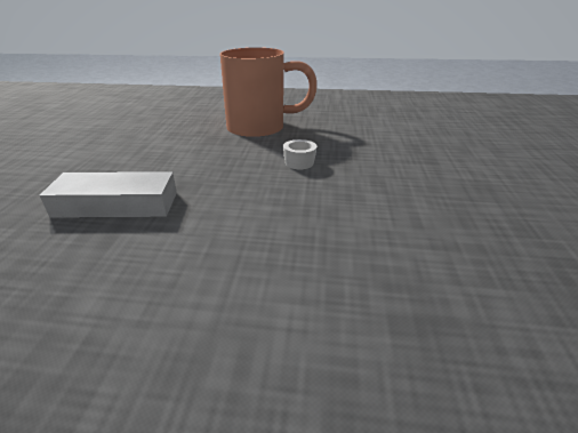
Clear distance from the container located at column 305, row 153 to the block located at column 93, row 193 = 0.11m
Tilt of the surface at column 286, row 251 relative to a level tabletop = 0 deg
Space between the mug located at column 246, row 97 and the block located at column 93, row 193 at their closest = 0.15m
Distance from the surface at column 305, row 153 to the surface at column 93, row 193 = 0.19m
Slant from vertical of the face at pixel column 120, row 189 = 89 deg
